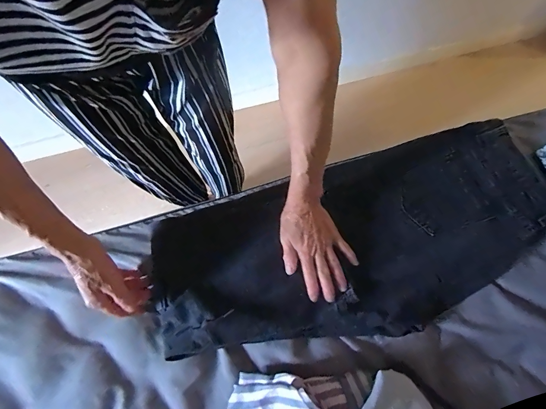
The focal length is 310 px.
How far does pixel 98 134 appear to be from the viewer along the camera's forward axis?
56.3cm

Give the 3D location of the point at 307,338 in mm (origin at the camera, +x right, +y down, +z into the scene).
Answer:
(53, 205, 468)

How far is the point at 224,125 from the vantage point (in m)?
0.642

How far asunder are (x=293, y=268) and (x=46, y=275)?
0.400m

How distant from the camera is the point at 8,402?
1.508ft

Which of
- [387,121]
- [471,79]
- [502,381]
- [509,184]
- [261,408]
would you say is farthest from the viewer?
[387,121]

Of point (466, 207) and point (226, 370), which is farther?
point (466, 207)

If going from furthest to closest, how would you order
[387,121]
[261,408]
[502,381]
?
[387,121] > [502,381] > [261,408]

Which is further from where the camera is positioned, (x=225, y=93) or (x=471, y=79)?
(x=471, y=79)

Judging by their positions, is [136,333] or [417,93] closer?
[136,333]

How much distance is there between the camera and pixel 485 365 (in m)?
0.461

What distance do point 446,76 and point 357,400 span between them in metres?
1.892

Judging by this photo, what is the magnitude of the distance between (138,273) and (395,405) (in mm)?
426

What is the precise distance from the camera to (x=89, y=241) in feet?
1.377

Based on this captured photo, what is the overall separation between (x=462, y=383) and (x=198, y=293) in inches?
16.73

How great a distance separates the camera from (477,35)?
1.593 m

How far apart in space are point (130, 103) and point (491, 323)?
0.706 metres

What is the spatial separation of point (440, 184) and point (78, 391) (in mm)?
657

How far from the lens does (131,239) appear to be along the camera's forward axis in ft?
1.770

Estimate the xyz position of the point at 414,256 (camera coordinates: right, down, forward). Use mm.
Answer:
(238, 88, 506)

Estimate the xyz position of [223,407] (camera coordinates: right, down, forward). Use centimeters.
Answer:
(-6.9, 29.1, 44.4)

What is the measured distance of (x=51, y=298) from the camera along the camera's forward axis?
19.78 inches

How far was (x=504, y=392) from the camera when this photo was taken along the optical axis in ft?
1.464
